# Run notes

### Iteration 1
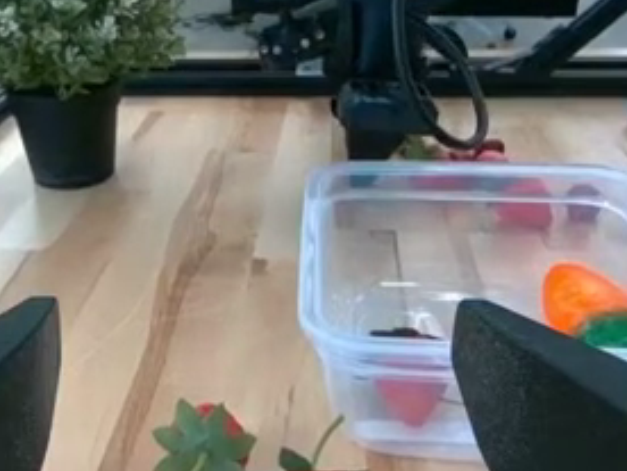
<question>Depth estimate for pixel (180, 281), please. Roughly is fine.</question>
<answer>0.42 metres</answer>
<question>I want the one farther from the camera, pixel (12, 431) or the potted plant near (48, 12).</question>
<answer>the potted plant near (48, 12)</answer>
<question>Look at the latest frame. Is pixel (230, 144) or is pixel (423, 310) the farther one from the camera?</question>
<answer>pixel (230, 144)</answer>
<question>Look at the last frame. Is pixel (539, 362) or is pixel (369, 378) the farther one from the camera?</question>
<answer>pixel (369, 378)</answer>

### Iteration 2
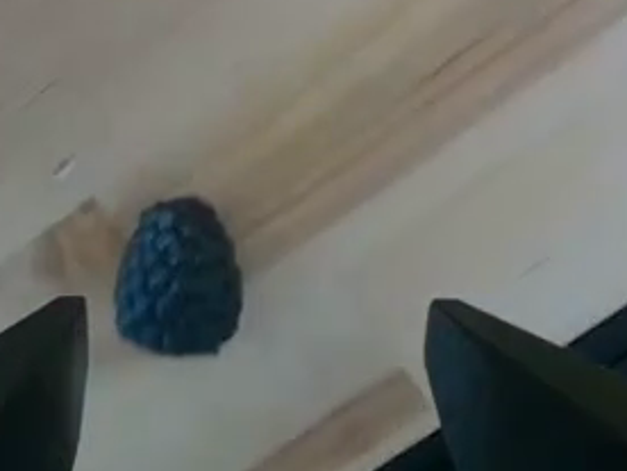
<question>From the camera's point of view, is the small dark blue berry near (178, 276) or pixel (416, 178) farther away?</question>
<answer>pixel (416, 178)</answer>
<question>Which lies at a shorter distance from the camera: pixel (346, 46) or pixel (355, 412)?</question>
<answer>pixel (346, 46)</answer>

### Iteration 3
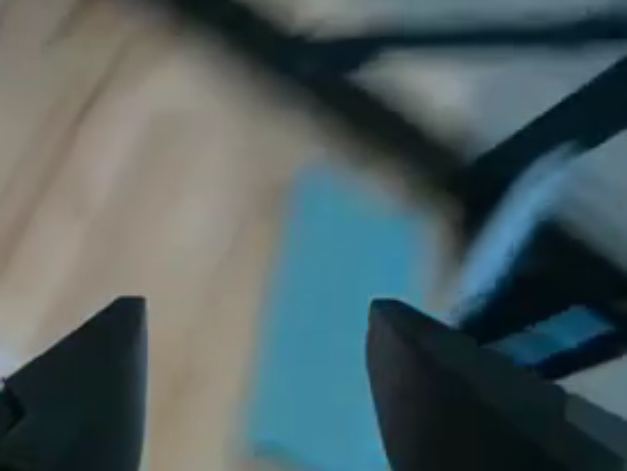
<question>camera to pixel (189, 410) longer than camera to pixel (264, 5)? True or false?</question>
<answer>false</answer>
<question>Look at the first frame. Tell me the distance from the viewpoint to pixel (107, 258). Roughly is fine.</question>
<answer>0.44 metres</answer>
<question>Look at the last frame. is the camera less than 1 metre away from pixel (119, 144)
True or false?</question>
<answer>true</answer>
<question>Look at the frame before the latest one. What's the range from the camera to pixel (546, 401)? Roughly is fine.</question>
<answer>0.08 metres</answer>
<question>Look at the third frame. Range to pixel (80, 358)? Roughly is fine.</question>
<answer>0.08 metres</answer>
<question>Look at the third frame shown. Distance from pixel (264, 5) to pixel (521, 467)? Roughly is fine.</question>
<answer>0.55 metres</answer>
